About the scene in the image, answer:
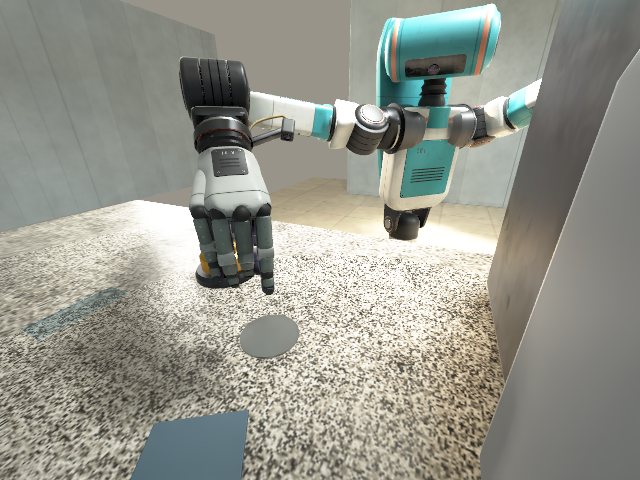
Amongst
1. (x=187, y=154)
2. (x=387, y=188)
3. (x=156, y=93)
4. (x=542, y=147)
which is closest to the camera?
(x=542, y=147)

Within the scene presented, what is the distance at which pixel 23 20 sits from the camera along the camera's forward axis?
3.246 m

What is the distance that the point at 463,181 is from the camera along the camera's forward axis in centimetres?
400.0

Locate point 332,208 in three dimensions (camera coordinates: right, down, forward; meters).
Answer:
(0.191, -0.481, 4.038)

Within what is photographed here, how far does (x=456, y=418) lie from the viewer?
257 mm

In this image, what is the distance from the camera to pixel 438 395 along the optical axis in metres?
0.279

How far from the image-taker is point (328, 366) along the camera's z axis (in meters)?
0.315

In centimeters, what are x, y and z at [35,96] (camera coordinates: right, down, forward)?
(-370.1, -186.7, 343.8)

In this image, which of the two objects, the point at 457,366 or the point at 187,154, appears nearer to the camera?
the point at 457,366

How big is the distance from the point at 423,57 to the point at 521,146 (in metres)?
3.923

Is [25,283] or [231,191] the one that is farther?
[25,283]

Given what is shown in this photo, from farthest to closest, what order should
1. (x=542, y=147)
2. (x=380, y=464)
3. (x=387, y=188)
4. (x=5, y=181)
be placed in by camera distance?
1. (x=5, y=181)
2. (x=387, y=188)
3. (x=542, y=147)
4. (x=380, y=464)

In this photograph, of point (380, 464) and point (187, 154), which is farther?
point (187, 154)

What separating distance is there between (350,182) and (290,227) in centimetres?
420.3

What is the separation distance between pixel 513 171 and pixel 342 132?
4086 mm

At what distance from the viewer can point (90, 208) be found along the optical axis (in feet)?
13.659

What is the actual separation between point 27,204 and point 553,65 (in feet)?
17.318

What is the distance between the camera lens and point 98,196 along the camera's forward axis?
423.4 cm

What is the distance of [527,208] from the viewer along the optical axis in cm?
29.4

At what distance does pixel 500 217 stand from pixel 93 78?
242.96 inches

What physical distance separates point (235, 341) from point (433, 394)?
247 mm

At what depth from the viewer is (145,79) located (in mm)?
4586

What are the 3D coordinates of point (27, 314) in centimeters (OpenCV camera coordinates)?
(-45.8, 11.7, 41.4)
